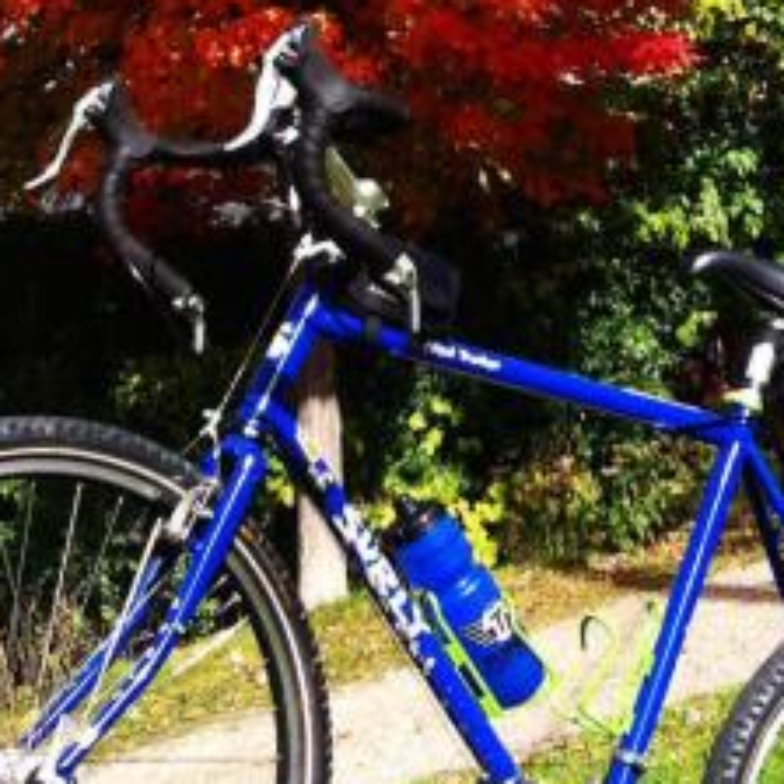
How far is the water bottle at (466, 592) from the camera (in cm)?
248.0
